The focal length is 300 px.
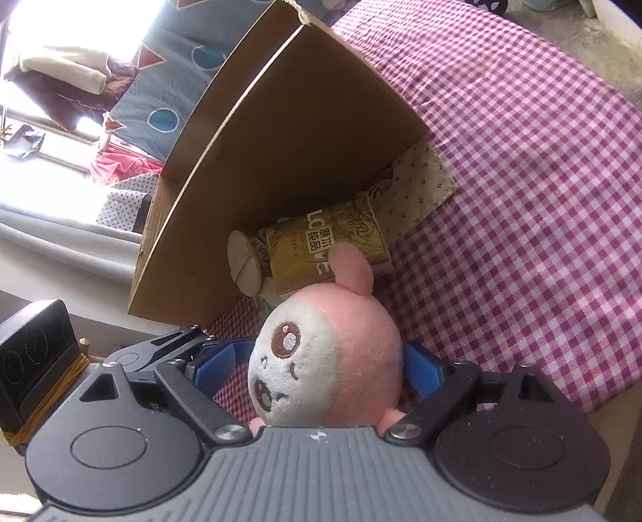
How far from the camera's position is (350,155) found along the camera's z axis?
0.20 meters

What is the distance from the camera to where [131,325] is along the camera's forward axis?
1122 mm

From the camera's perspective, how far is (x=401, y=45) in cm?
23.9

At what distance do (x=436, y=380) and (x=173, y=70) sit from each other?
6.363 feet

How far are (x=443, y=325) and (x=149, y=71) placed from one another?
1.97m

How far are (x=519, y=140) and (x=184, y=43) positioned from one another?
1.81 metres

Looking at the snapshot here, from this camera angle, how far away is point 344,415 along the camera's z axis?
10.7 cm

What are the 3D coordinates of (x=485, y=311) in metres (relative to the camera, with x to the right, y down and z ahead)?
(0.085, 0.019, 0.137)

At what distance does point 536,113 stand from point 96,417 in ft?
0.79

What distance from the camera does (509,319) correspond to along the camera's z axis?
0.413 feet

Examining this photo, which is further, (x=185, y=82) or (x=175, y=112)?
(x=175, y=112)

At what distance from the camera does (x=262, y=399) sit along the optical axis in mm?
124

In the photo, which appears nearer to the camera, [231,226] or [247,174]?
[247,174]

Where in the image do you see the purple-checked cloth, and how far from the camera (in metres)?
(541,201), 0.124 metres

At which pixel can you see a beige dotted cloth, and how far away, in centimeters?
[417,181], 18.8 centimeters

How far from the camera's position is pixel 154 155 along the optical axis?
1.80 m

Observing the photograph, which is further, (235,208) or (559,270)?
(235,208)

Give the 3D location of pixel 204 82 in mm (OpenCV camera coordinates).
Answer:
(-678, -1132, 1430)

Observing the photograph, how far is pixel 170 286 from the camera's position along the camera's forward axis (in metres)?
0.29
